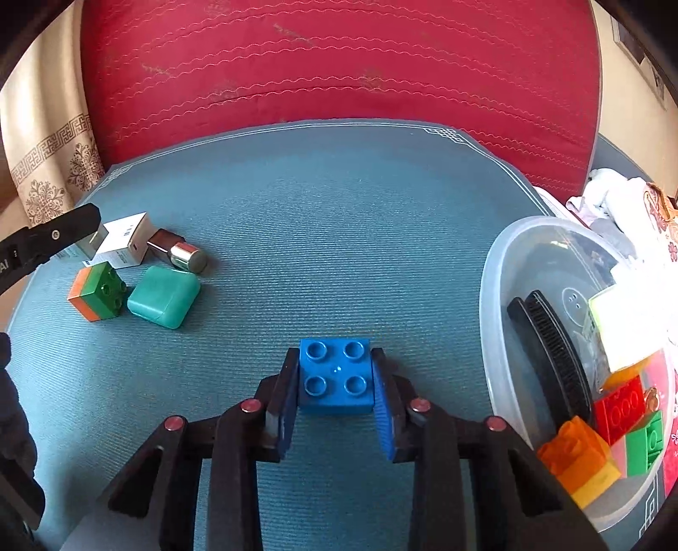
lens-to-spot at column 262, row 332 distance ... 14.0 centimeters
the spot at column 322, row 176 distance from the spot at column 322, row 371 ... 21.2 centimeters
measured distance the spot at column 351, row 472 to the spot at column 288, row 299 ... 10.2 centimeters
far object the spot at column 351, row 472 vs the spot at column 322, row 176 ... The spot at column 322, row 176
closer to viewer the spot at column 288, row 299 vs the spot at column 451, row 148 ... The spot at column 288, row 299
